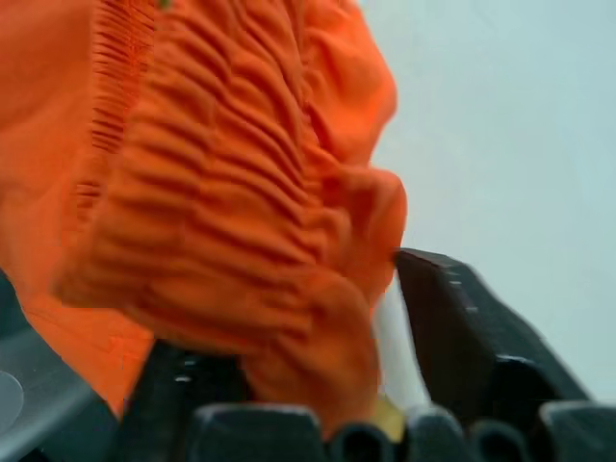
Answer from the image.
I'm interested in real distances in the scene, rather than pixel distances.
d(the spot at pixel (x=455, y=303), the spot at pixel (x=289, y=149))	4 centimeters
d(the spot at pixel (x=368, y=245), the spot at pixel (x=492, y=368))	4 centimeters
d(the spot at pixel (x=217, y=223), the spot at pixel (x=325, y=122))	4 centimeters
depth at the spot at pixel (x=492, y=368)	6 centimeters
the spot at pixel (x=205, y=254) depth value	7 centimeters
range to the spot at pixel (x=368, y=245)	9 centimeters
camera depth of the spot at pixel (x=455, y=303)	7 centimeters
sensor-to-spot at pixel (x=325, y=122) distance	9 centimeters
